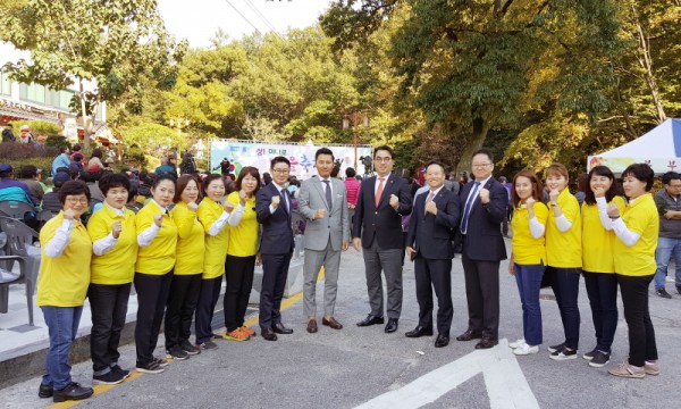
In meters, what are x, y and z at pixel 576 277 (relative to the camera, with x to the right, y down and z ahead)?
(2.08, 0.65, 4.70)

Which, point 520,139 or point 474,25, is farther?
point 520,139

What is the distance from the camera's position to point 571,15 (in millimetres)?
14945

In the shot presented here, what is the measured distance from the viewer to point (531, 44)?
15.3m

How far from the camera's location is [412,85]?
715 inches

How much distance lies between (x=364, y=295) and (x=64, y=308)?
166 inches

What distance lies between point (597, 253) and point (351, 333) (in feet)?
8.08

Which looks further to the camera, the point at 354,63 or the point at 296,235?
the point at 354,63

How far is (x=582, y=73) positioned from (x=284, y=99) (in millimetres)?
22961

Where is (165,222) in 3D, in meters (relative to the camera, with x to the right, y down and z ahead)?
(-1.41, 0.14, 4.28)

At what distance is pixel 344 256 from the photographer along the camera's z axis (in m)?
10.8

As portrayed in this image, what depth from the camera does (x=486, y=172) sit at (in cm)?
509

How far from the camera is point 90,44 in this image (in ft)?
50.2

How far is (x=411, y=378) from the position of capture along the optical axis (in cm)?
428

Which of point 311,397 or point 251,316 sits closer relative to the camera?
point 311,397

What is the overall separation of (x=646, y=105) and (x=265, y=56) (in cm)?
2707

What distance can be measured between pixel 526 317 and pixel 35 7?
51.3 feet

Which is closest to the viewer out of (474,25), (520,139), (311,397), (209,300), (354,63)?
(311,397)

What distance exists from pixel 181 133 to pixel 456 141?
1591 centimetres

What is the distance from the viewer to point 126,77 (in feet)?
53.6

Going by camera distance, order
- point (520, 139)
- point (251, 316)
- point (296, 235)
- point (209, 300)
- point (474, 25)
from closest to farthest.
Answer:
1. point (209, 300)
2. point (251, 316)
3. point (296, 235)
4. point (474, 25)
5. point (520, 139)

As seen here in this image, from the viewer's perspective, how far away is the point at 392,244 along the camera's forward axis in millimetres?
5641

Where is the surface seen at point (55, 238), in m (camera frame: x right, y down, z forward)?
(-1.85, 0.22, 3.46)
